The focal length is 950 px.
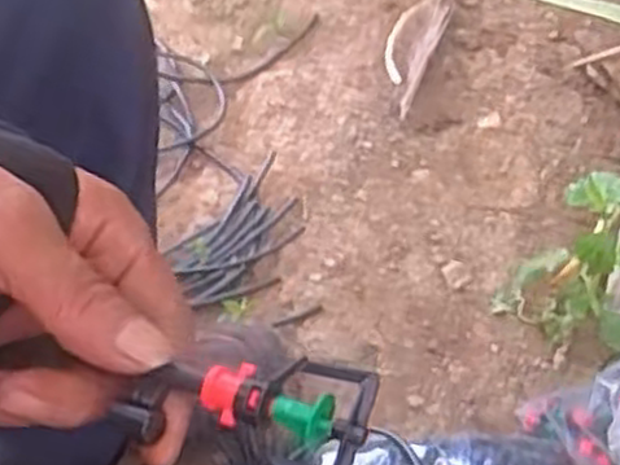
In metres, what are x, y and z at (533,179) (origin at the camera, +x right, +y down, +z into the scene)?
(0.228, -0.054, 0.960)

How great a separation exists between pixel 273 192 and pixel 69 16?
0.497 metres

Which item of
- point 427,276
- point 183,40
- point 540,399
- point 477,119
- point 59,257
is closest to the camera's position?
point 59,257

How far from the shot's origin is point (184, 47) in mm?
1158

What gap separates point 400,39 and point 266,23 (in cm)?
17.4

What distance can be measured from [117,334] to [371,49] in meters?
0.870

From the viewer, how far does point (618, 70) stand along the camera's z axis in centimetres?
96.5

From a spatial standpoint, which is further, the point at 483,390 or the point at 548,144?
the point at 548,144

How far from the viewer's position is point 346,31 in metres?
1.135

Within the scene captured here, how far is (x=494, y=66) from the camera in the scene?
1069 mm

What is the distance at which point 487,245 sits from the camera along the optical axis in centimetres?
91.5

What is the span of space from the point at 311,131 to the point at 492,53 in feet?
0.750

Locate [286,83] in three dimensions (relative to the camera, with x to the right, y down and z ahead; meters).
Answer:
(-0.026, -0.168, 1.088)

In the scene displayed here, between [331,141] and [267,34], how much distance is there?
0.683 ft

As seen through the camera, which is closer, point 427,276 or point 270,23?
point 427,276

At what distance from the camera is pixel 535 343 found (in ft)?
2.719

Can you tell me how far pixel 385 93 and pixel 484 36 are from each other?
0.472 feet

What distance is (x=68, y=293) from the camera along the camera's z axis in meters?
0.271

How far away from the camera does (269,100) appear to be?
1.080 metres

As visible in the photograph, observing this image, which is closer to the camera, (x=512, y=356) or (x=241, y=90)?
(x=512, y=356)

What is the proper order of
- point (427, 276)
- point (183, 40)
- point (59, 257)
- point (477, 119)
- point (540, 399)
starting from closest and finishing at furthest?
1. point (59, 257)
2. point (540, 399)
3. point (427, 276)
4. point (477, 119)
5. point (183, 40)

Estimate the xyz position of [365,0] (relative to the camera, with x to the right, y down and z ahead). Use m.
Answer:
(0.068, -0.283, 1.177)

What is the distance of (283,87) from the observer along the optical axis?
1.085 meters
